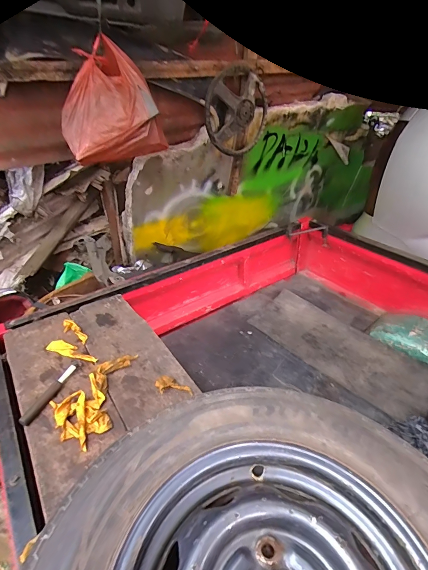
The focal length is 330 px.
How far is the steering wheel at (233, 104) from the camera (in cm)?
159.6
